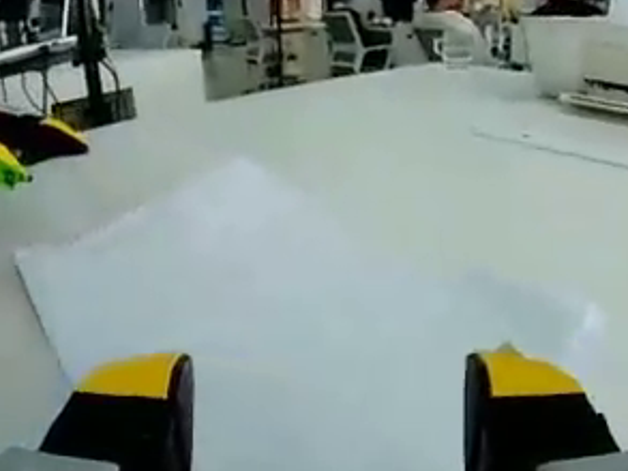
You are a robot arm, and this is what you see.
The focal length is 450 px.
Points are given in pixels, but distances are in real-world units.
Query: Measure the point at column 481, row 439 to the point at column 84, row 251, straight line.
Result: Straight line: 0.283 m.
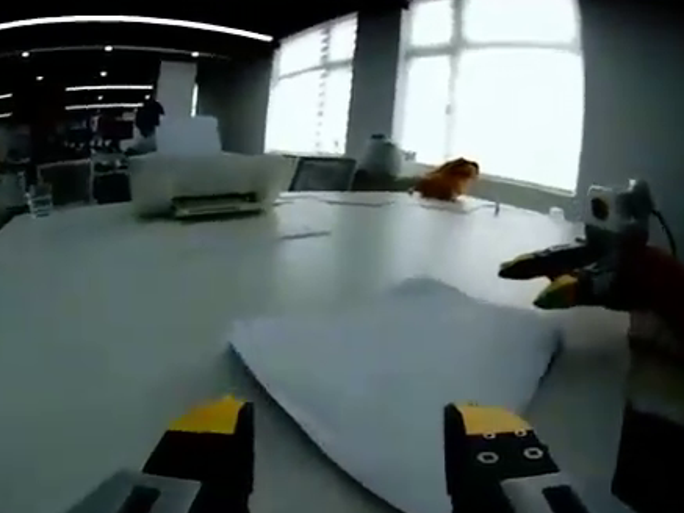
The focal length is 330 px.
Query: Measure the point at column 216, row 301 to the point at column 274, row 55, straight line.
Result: Straight line: 4.812 m.
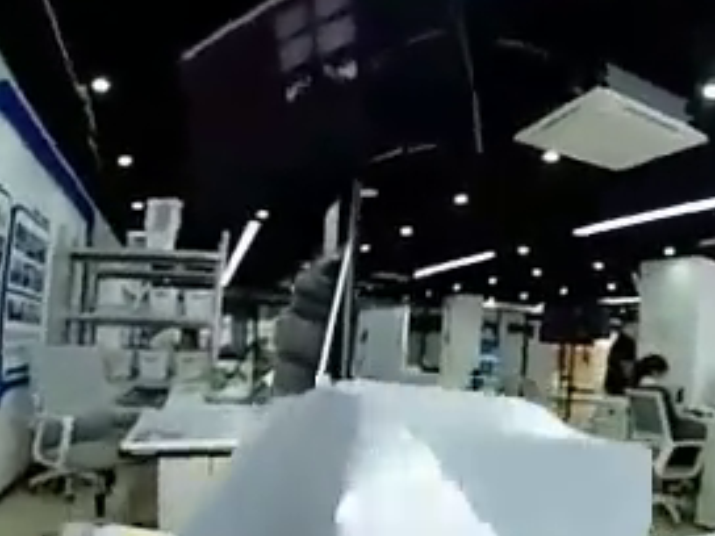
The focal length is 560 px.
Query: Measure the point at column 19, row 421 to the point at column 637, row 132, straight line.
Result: Straight line: 4.424 m.
